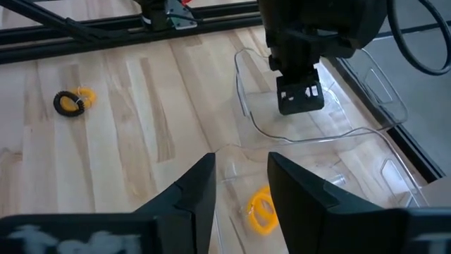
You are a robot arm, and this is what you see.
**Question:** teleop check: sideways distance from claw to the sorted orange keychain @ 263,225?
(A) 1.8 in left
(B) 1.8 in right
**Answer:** (B) 1.8 in right

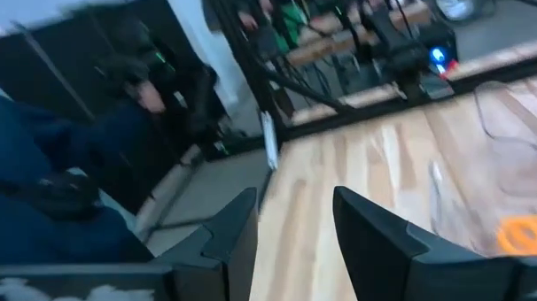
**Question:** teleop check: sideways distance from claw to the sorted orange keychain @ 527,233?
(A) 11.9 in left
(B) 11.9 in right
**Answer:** (B) 11.9 in right

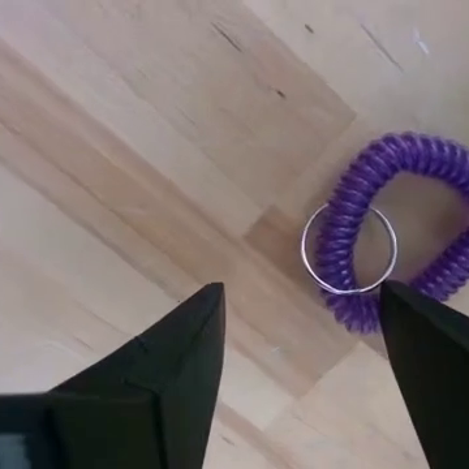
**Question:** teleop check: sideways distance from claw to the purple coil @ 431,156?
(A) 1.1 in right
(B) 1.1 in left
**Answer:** (A) 1.1 in right

